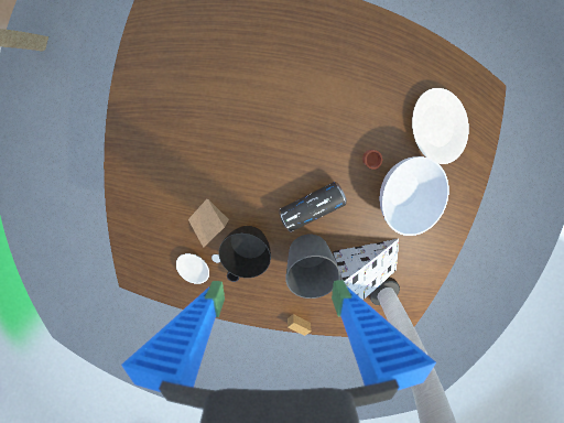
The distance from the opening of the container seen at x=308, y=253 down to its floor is 10.2 cm.
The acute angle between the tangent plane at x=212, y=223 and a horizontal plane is 32 degrees.
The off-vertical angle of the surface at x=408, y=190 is 90 degrees.
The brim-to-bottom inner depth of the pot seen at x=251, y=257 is 6.2 cm.
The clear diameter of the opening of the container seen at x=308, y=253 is 10.3 cm.
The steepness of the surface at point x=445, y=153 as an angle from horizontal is 28 degrees.
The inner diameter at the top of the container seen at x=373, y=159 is 3.3 cm.
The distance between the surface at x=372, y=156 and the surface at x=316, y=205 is 16.3 cm.
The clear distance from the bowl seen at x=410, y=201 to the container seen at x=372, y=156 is 2.2 cm.
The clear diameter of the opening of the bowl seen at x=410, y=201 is 16.1 cm.
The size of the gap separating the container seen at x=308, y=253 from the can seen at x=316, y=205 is 3.1 cm.
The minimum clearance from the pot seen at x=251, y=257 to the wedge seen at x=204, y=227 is 1.7 cm.
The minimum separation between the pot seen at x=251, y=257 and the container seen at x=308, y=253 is 3.5 cm.
